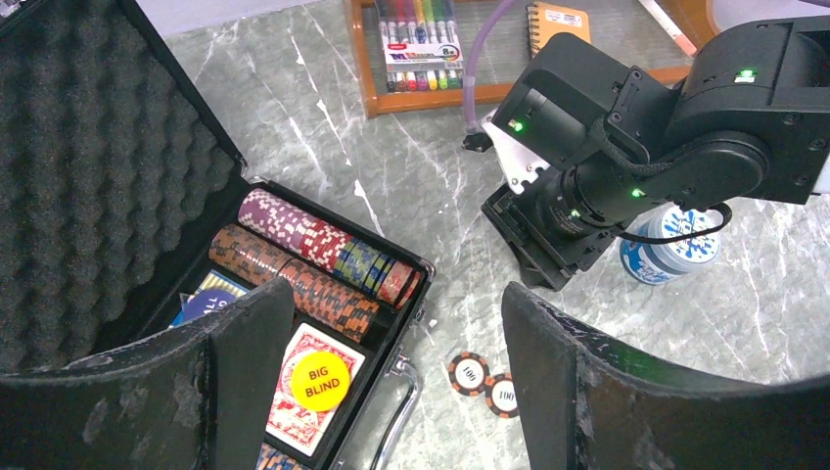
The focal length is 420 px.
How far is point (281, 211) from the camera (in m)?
0.394
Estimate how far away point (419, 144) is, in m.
0.494
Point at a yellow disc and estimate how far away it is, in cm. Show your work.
Pixel: (321, 377)
Endpoints: (306, 408), (333, 354)
Size in pixels = sqrt((333 - 306)^2 + (408 - 354)^2) = 60 px
Real size: about 4.8 cm
Distance from the camera = focal length * real size / size in pixels = 420 * 4.8 / 60 = 33.6 cm
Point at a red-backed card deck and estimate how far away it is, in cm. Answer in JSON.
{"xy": [298, 425], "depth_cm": 34.8}
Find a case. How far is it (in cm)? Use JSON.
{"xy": [125, 185], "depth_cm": 31.5}
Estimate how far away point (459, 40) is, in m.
0.538
